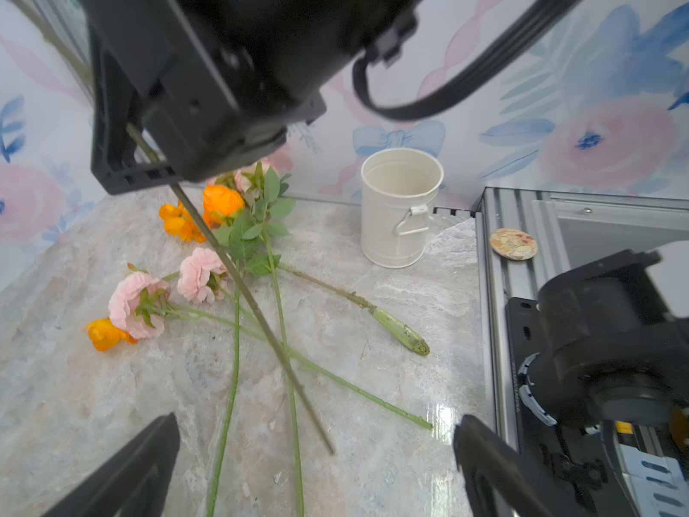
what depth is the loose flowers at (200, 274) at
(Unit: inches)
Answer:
The camera is 14.1 in from the loose flowers at (200, 274).
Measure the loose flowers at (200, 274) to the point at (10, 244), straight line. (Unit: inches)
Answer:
Straight line: 15.2 in.
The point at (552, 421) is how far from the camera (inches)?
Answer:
About 10.9 in.
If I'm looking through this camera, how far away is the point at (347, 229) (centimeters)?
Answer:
Its depth is about 46.2 cm.
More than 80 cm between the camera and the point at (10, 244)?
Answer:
nope
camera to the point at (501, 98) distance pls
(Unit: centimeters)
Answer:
I'd say 41.4 cm.
